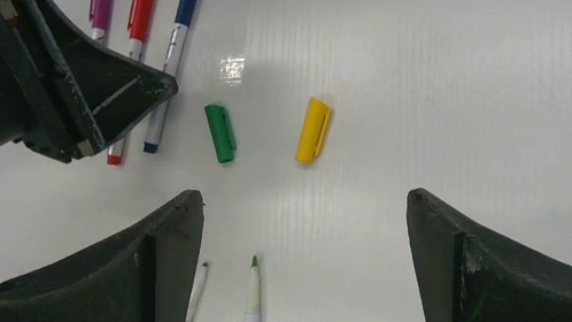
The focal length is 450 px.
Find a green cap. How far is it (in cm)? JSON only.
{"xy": [219, 122], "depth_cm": 31.1}
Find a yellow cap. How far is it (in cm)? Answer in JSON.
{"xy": [318, 110], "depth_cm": 28.4}
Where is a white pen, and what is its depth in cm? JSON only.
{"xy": [252, 317], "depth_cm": 28.6}
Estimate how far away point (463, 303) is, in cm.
9.6
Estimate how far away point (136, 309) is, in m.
0.092
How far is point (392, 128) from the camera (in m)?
0.272
